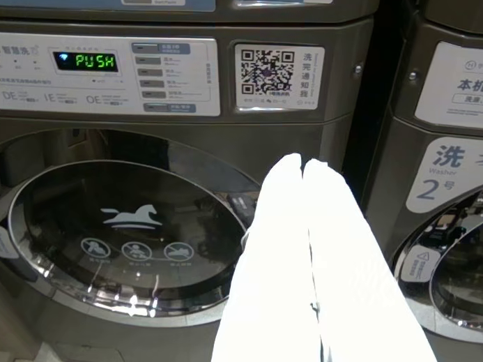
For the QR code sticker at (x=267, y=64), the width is 6.1 centimeters.
